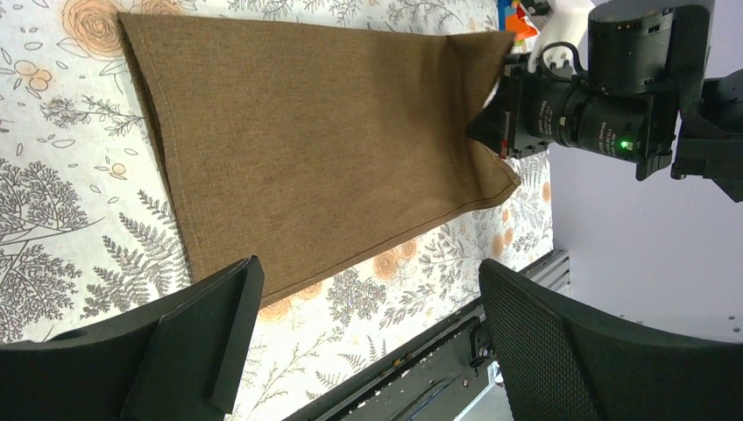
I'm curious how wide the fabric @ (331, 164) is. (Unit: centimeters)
24.9 cm
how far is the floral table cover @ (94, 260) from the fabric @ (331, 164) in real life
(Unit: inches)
8.2 in
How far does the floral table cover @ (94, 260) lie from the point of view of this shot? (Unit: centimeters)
24.5 cm
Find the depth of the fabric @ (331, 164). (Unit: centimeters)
37.6 cm
